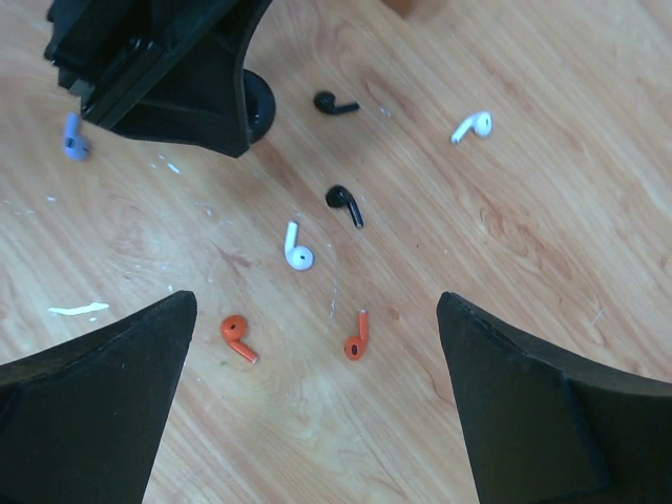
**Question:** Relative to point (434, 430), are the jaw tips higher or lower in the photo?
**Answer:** higher

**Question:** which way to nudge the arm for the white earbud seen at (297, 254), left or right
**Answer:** left

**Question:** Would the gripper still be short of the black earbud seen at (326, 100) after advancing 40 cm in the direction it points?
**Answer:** nope

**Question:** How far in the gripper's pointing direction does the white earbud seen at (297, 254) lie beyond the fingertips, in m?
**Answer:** 0.086 m

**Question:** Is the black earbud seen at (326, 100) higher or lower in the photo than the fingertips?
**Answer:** higher

